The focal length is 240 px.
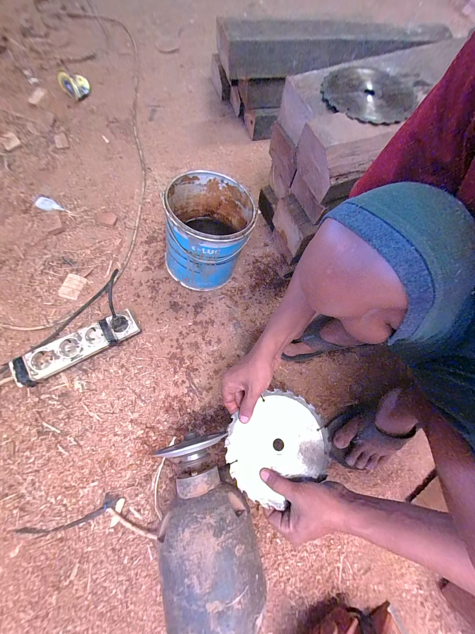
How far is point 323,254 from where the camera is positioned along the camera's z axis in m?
0.201

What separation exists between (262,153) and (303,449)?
93.1cm

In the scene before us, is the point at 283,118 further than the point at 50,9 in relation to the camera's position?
No

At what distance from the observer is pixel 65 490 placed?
473mm

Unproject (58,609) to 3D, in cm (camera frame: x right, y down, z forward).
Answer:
(-30.8, 50.1, 41.6)

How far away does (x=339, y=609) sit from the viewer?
425mm

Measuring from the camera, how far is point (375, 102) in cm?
45.7

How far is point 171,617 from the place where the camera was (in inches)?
11.43

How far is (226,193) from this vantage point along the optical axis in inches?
22.58

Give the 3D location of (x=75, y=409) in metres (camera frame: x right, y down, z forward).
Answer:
(-0.348, 0.199, 0.521)

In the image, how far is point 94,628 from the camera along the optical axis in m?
0.411

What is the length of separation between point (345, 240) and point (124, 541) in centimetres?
61.8

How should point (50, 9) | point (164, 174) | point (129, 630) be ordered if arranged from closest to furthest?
1. point (129, 630)
2. point (164, 174)
3. point (50, 9)

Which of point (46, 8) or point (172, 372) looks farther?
point (46, 8)

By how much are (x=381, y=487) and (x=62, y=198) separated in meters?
1.128

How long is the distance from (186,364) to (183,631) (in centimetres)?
38.8

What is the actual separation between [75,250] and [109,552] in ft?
2.239

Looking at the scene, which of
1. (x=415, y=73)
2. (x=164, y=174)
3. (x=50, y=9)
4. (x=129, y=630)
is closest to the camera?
(x=129, y=630)

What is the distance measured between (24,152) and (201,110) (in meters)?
0.635

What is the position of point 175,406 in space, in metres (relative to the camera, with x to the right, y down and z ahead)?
(-0.137, 0.197, 0.536)

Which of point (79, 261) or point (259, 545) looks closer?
point (259, 545)

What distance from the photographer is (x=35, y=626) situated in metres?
0.410

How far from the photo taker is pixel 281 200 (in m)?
0.573
